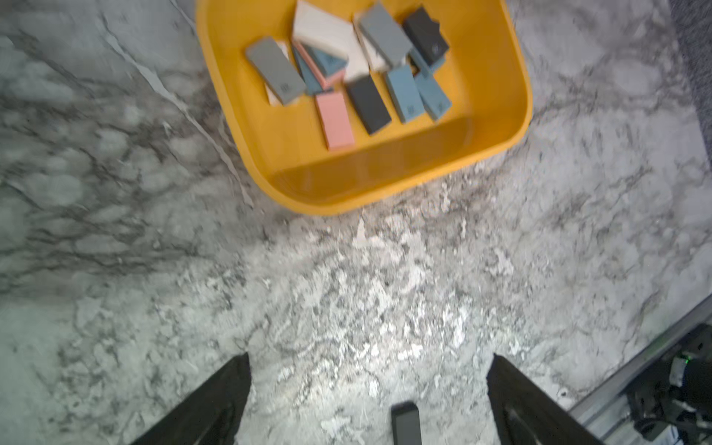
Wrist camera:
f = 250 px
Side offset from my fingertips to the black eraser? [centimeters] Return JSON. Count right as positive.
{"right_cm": 3.7}
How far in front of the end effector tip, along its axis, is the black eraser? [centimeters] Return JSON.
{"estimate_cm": 6.3}
